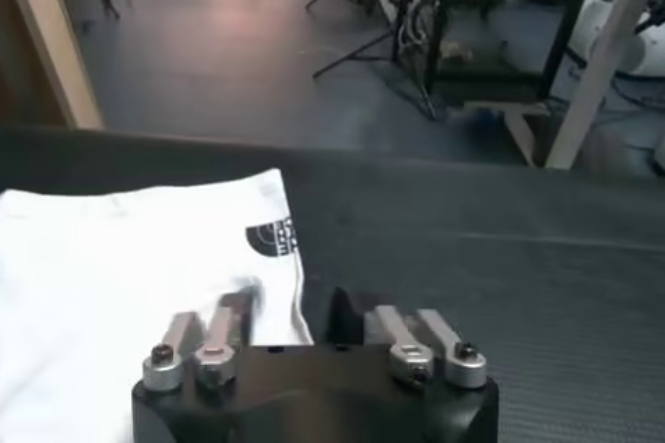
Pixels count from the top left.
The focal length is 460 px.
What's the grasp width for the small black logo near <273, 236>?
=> It's about 2.6 cm across.
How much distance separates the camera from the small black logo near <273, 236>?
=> Roughly 25.8 cm from the viewpoint.
